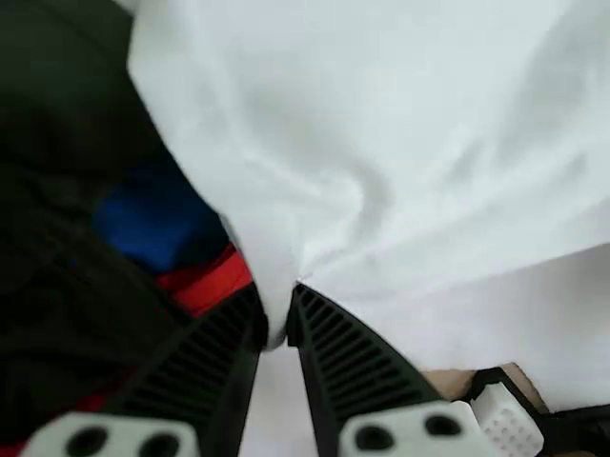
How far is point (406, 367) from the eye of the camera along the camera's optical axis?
0.093 metres

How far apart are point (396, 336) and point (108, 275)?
0.491 feet

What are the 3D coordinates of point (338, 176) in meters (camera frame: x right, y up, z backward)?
(0.012, 0.018, -0.154)

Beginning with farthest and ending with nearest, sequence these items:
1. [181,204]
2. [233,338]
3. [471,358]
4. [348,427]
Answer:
[471,358] → [181,204] → [233,338] → [348,427]

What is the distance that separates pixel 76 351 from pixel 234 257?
0.066 m

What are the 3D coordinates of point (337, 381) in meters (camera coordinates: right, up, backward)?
(0.007, -0.032, -0.089)

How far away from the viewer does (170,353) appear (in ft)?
0.315

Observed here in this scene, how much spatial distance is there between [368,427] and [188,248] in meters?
0.122

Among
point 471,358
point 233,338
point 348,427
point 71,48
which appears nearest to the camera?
point 348,427

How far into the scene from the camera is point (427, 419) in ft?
0.251

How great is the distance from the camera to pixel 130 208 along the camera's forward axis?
17.3 centimetres

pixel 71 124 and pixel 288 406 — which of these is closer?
pixel 71 124

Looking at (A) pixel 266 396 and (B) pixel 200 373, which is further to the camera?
(A) pixel 266 396

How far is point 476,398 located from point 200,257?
190mm

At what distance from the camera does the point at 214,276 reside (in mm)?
169

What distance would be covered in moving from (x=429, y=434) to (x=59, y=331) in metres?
0.137

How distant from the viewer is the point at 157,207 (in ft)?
0.573

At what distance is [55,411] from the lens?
15.5 cm

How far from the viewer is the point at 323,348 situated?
0.100 meters

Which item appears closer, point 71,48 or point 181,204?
point 71,48

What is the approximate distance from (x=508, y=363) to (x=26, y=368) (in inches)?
9.49

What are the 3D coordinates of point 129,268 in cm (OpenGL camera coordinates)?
(-6.8, -1.6, -16.7)

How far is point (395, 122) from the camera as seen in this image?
0.153 metres
